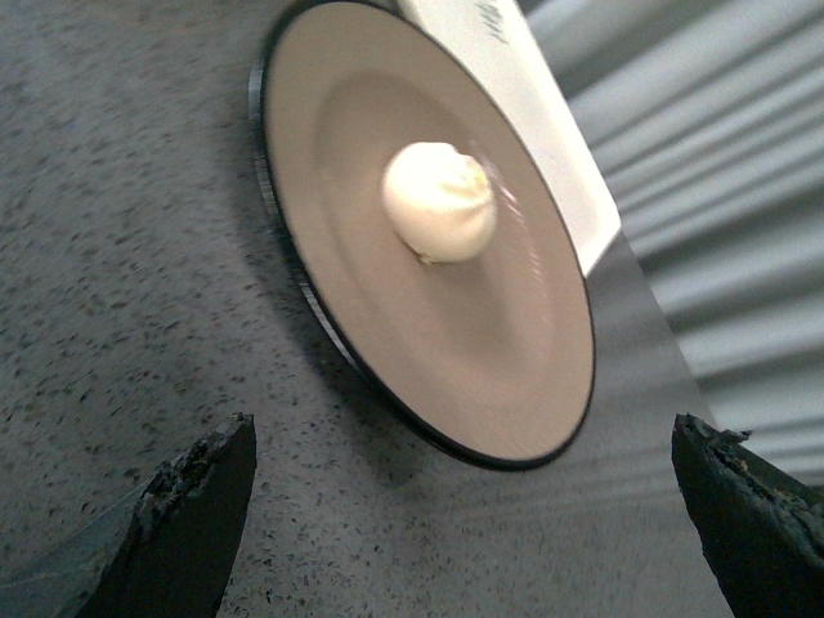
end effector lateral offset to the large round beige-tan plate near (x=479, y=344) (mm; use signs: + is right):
25
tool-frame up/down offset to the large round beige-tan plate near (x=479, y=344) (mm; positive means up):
-69
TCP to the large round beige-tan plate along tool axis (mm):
135
